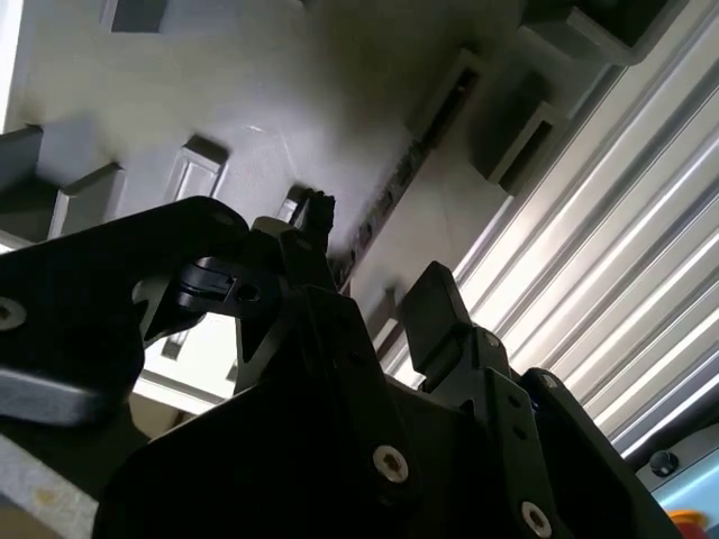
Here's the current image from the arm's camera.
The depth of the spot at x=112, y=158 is 192 millimeters.
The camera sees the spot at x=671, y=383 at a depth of 270 millimeters.
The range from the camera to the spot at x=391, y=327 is 211 millimeters.
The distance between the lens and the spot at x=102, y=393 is 60 millimeters.
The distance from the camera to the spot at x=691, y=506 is 260 millimeters.
